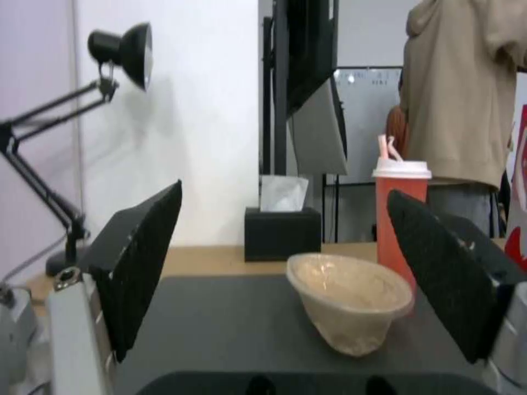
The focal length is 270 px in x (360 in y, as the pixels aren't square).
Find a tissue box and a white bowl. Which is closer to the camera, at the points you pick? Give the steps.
Tissue box: pixel (276, 236), depth ≈ 67.1 cm
White bowl: pixel (355, 317), depth ≈ 29.0 cm
Depths: 29.0 < 67.1
Answer: white bowl
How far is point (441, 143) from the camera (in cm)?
106.9
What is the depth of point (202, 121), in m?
0.808
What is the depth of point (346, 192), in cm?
267.5
